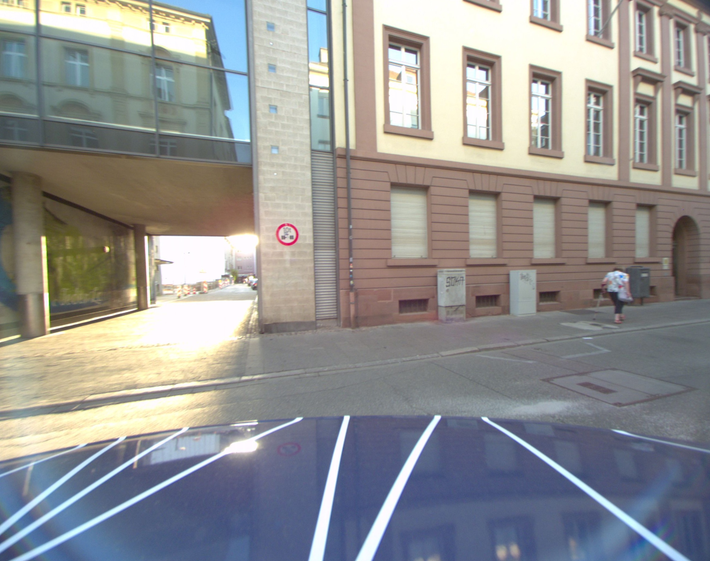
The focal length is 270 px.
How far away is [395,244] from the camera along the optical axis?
781cm

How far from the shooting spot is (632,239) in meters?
10.9

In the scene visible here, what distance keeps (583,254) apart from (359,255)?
8.60 meters

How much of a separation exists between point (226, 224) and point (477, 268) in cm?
1150

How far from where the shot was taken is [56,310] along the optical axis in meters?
8.35

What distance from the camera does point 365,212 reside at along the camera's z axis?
7.28m

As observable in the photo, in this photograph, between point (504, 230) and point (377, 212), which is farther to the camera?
point (504, 230)

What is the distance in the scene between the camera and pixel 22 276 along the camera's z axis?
21.4 ft

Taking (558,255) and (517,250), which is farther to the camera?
(558,255)

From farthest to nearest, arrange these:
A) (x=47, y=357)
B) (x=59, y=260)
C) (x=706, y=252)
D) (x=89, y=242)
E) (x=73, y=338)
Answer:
1. (x=706, y=252)
2. (x=89, y=242)
3. (x=59, y=260)
4. (x=73, y=338)
5. (x=47, y=357)

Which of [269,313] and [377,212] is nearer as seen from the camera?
[269,313]

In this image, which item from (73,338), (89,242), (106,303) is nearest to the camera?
(73,338)

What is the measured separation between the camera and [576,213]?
389 inches

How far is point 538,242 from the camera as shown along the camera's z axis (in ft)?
31.5

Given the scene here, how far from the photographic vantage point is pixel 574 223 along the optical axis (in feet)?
32.3

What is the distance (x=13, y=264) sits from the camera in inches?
272

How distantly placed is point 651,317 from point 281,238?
39.0 feet

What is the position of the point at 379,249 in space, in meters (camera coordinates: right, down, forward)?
(0.66, -0.84, 7.41)

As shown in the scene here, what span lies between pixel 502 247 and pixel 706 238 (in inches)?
458

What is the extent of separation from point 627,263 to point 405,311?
9.73 m

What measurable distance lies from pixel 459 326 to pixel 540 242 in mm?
4754

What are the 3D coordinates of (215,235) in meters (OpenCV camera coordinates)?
(-8.59, -2.77, 16.23)

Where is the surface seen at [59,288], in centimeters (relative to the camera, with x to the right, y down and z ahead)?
(-967, 26, 850)
